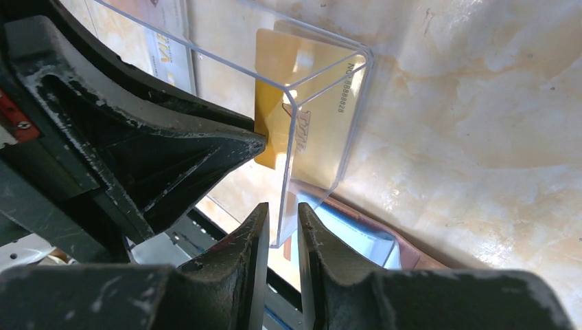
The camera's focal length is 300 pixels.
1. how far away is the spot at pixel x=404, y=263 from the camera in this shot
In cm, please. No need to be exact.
Approximately 18 cm.
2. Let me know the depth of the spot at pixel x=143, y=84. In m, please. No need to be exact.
0.12 m.
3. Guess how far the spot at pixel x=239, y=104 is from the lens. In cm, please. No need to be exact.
I'd say 22 cm.
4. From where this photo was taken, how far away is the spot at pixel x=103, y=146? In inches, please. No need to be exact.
Depth: 4 in.
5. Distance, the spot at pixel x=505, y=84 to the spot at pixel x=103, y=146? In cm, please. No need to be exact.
15 cm
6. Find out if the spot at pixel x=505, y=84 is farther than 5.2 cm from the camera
Yes.
